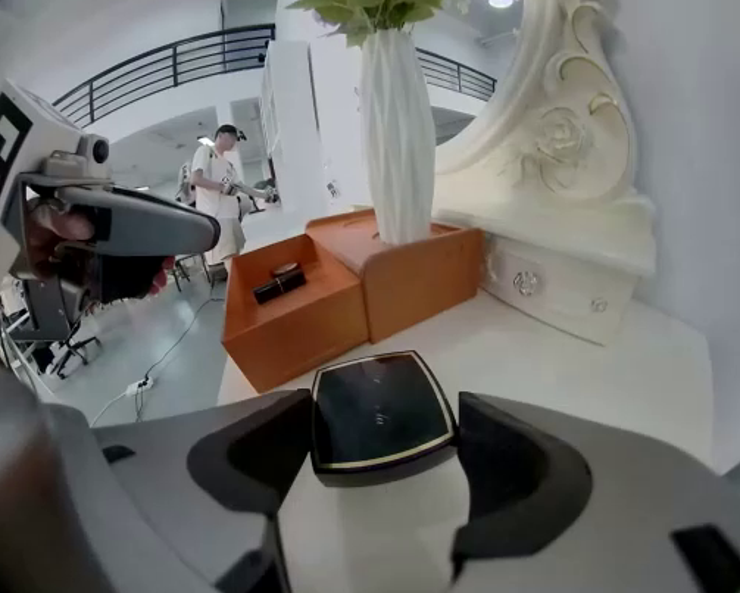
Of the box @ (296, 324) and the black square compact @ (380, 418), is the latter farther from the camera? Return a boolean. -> False
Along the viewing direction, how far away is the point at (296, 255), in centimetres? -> 36.7 cm or so.
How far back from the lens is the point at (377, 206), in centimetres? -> Close to 21.3 cm.
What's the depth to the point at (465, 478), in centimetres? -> About 9.6 cm.
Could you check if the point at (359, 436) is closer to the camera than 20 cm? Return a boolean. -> True
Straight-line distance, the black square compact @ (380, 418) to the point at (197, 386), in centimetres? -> Straight line: 166.2 cm.
